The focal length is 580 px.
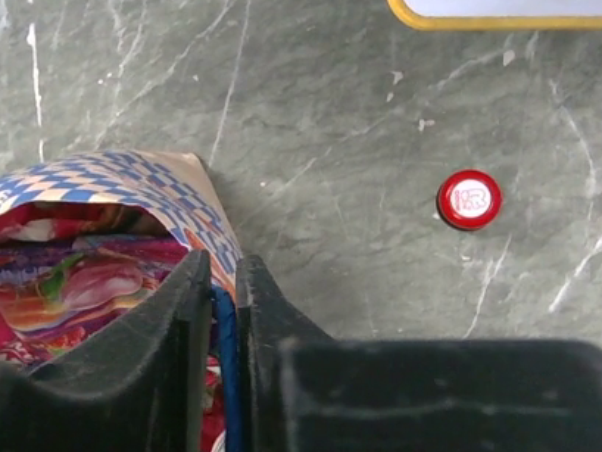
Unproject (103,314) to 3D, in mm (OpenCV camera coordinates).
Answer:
(-122, 55, 352)

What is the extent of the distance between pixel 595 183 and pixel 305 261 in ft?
0.684

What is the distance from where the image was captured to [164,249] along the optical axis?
0.313 metres

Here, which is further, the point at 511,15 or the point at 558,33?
the point at 558,33

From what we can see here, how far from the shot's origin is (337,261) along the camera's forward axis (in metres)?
0.449

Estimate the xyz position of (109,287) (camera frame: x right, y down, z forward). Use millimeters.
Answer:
(-117, 38, 348)

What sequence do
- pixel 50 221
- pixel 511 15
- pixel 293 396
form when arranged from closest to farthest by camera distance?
pixel 293 396 < pixel 50 221 < pixel 511 15

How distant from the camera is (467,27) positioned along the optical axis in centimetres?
31.4

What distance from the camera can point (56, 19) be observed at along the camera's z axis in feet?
1.666

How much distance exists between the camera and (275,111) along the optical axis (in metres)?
0.459

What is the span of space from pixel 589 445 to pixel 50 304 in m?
0.333

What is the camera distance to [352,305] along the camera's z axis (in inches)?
17.58

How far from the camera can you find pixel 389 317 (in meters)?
0.440

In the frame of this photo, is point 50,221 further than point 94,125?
No

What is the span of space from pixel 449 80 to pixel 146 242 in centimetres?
25.4

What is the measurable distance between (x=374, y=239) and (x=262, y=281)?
324 millimetres

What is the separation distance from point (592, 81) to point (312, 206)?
0.696 ft

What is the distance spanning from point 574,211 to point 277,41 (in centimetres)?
25.1

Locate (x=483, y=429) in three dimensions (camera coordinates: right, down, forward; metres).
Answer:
(0.012, 0.013, 0.039)

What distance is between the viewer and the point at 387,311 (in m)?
0.440

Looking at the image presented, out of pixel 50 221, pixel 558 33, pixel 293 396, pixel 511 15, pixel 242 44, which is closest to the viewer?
pixel 293 396

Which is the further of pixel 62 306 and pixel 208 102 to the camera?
pixel 208 102

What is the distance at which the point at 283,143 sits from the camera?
0.458m
